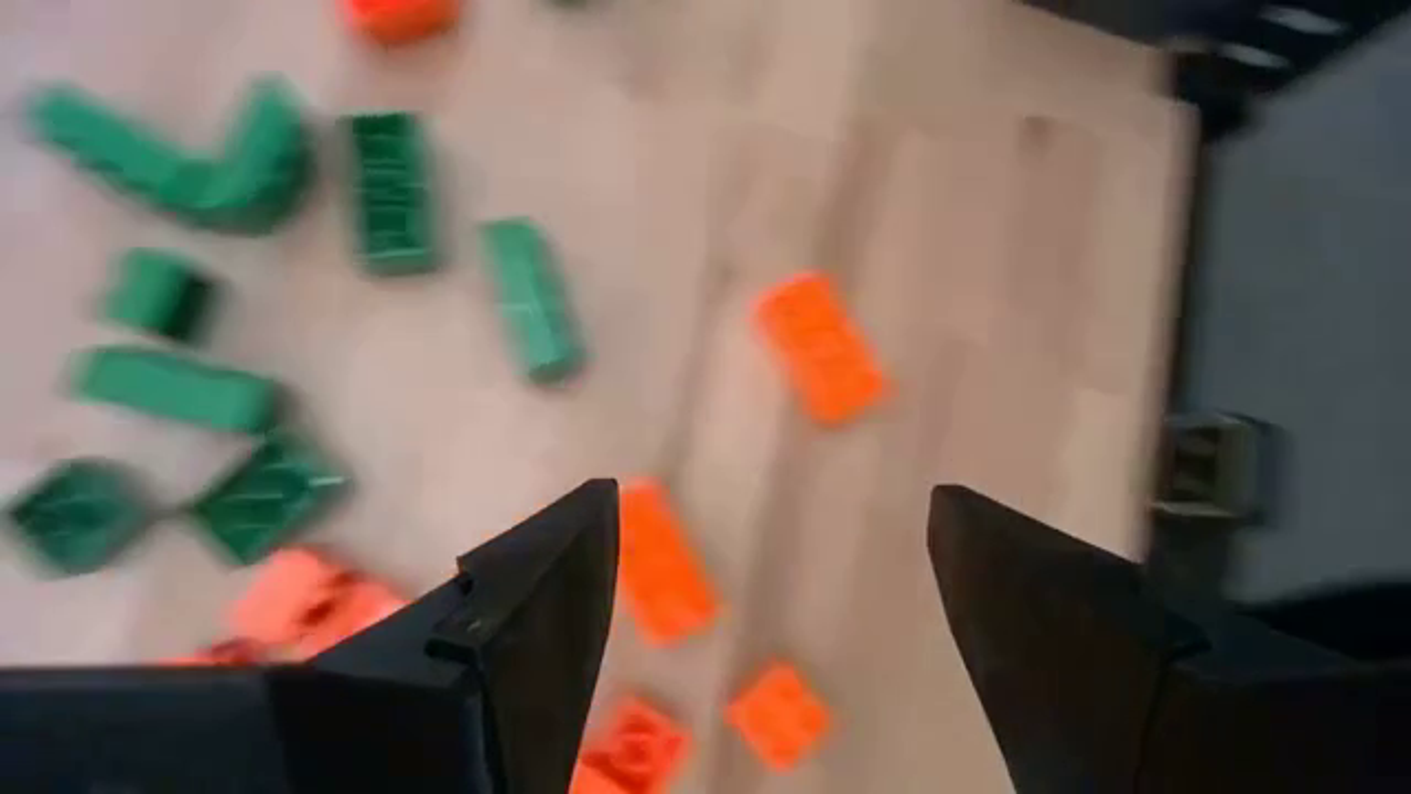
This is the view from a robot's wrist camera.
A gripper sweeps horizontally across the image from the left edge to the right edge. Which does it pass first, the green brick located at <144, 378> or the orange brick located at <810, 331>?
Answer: the green brick
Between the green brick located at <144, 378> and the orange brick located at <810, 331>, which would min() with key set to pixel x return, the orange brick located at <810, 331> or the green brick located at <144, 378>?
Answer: the green brick
